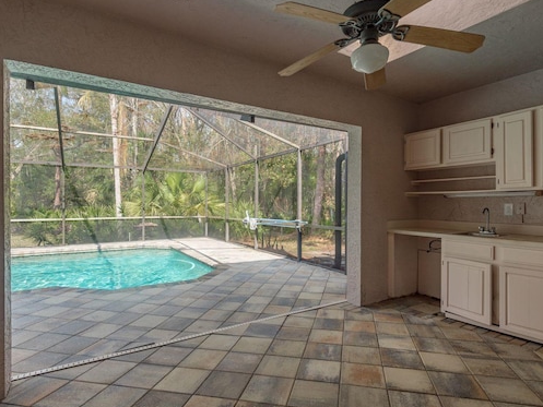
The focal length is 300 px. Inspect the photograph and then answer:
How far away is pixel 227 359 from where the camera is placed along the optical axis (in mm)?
2275

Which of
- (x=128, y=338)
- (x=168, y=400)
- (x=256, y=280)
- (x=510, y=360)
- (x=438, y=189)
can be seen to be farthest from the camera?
(x=256, y=280)

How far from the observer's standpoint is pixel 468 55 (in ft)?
8.17

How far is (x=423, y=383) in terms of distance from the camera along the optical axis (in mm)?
1902

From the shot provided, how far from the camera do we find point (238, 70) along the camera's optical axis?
2611 millimetres

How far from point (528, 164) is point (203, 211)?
25.5 ft

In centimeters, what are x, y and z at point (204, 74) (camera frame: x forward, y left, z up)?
(246, 54, 105)

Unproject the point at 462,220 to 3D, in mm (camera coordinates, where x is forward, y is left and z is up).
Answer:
(3395, -2250, -204)

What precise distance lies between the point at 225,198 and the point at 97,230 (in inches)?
127

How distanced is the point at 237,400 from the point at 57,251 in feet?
22.0

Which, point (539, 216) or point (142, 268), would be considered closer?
point (539, 216)

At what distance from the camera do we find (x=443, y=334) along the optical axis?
2612mm

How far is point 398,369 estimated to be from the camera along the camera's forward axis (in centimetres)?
207

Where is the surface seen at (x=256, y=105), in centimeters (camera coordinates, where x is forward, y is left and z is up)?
(269, 13, 88)

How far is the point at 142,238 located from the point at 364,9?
7.87 meters

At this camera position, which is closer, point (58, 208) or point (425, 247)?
point (425, 247)

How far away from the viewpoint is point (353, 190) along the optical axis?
343 centimetres

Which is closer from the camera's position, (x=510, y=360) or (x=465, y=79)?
(x=510, y=360)

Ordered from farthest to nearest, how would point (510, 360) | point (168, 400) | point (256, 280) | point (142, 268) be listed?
point (142, 268), point (256, 280), point (510, 360), point (168, 400)

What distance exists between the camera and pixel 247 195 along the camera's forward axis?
24.3ft

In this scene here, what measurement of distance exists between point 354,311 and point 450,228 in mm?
1560

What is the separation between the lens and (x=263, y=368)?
2.14 m

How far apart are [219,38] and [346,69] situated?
4.04ft
